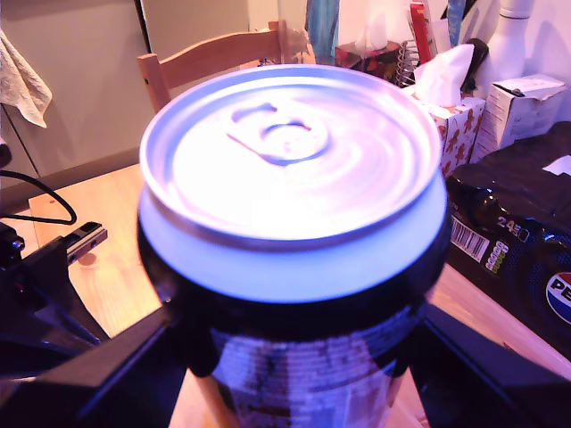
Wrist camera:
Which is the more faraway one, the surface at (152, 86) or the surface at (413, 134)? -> the surface at (152, 86)
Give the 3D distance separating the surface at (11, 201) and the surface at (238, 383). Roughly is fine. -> 210 cm
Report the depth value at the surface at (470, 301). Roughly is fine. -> 49 cm
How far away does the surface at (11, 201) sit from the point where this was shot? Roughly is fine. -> 178 cm
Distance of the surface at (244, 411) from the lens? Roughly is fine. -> 9 cm
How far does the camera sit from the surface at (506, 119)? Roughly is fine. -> 60 cm
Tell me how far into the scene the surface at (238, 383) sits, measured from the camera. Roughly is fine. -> 8 cm
